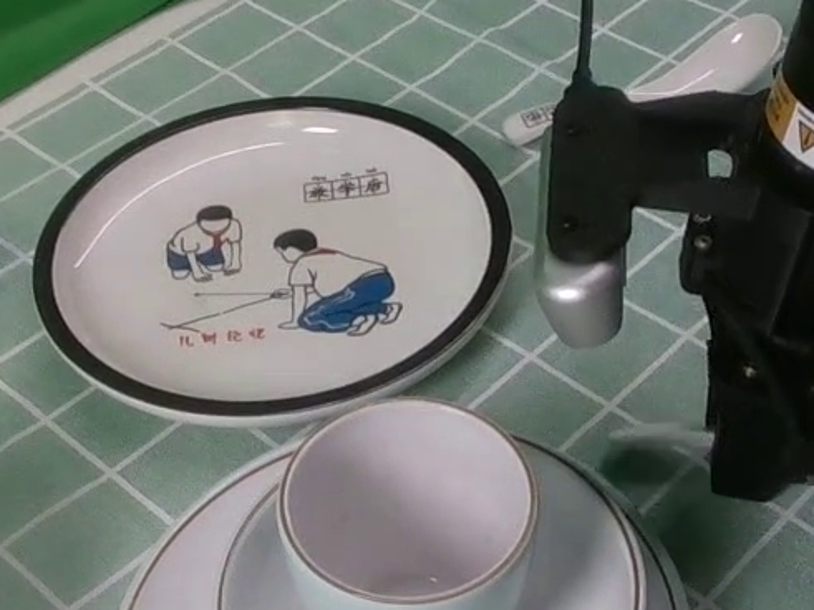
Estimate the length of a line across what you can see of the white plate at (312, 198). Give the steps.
Actual span ≈ 18.5 cm
Opposite edges: (33, 273), (507, 251)
Span in pixels = √((507 − 33)² + (273 − 251)²) = 475 px
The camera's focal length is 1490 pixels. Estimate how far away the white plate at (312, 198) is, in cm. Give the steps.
Depth = focal length × actual span / span in pixels = 1490 × 18.5 / 475 = 58.0 cm
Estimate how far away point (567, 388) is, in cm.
56.6
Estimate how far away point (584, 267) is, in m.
0.42
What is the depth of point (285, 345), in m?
0.58
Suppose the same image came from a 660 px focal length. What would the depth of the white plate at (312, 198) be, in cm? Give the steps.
Depth = focal length × actual span / span in pixels = 660 × 18.5 / 475 = 25.7 cm
